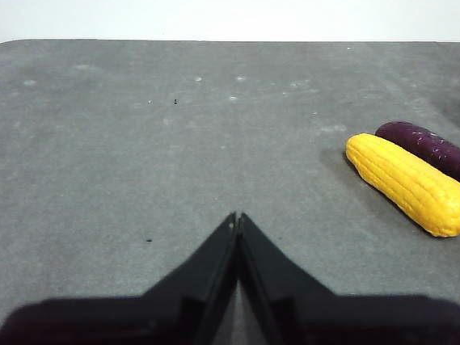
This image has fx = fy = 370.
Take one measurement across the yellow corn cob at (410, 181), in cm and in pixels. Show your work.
Physical size ≈ 4.3 cm
Edges: (396, 203), (424, 162)
Apparent size = sqrt((424 - 396)^2 + (203 - 162)^2) = 50 px
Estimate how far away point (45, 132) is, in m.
0.404
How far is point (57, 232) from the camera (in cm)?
28.1
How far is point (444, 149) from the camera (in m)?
0.330
